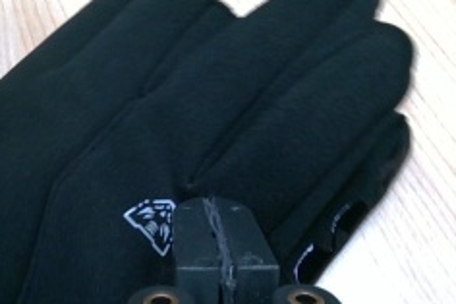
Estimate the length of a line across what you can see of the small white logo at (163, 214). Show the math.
True size ≈ 1.2 cm
Edge pixels: (144, 234), (175, 203)
Apparent size = √((175 - 144)² + (234 - 203)²) = 44 px
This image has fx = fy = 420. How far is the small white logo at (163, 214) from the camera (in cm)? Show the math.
Depth = focal length × true size / apparent size = 420 × 1.2 / 44 = 11.5 cm
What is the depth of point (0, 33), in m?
0.16
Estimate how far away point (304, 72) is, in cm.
13.3
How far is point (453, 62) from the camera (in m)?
0.14
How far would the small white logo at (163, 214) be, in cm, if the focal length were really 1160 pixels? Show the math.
Depth = focal length × true size / apparent size = 1160 × 1.2 / 44 = 31.6 cm
